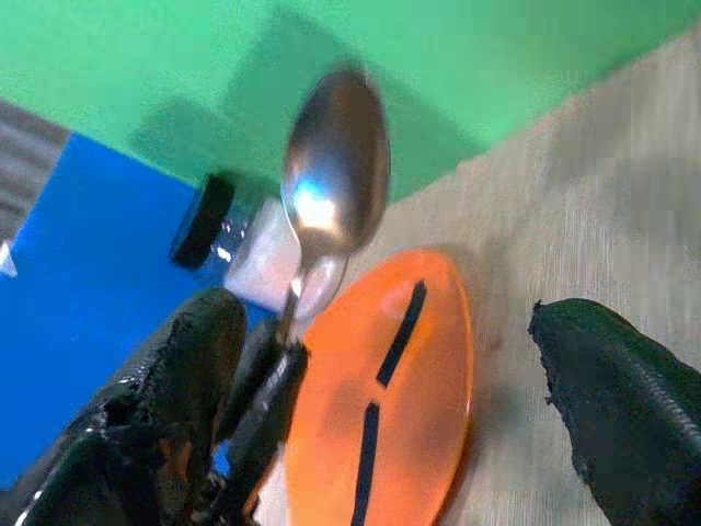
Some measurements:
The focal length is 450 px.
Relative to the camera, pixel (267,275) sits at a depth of 44 centimeters.
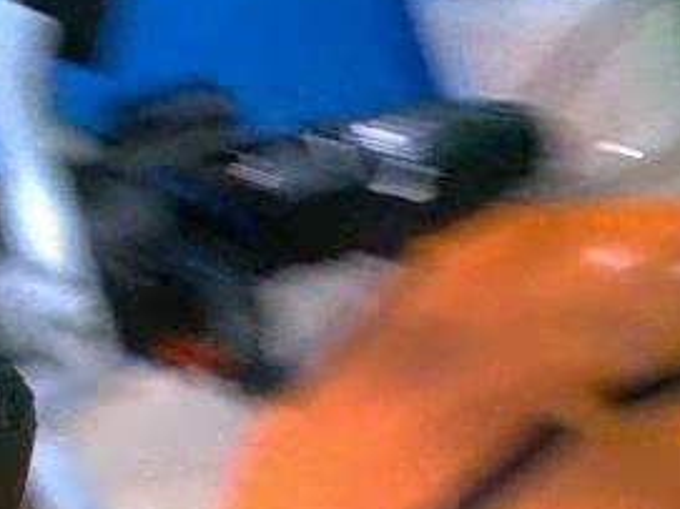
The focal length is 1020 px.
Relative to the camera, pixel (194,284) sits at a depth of 22 centimeters.
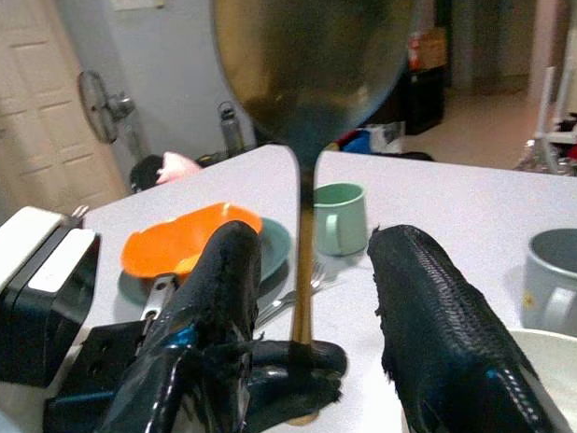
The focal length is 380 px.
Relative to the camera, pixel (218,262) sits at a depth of 8 centimeters.
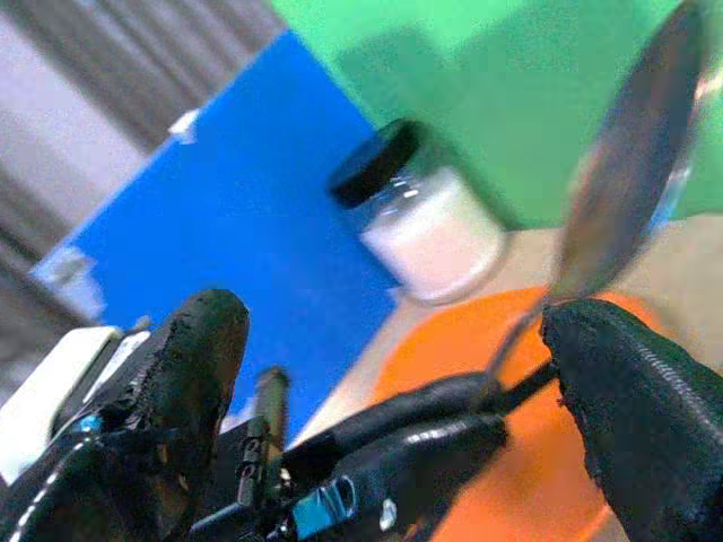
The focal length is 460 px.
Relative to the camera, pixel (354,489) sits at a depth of 13 centimeters.
